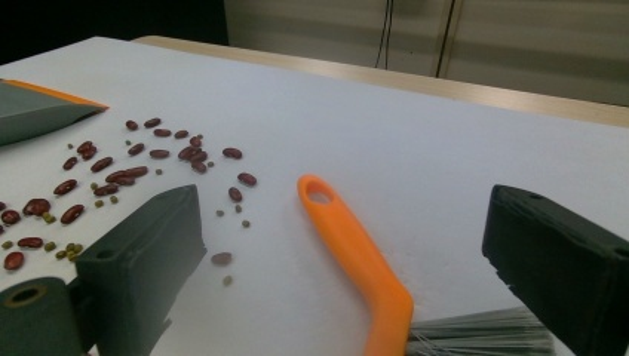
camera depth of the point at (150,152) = 11 inches
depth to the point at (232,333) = 6 inches
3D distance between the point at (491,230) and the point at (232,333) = 5 inches
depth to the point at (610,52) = 42 inches
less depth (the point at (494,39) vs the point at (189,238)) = the point at (189,238)
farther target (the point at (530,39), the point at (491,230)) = the point at (530,39)
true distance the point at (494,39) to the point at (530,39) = 5 inches
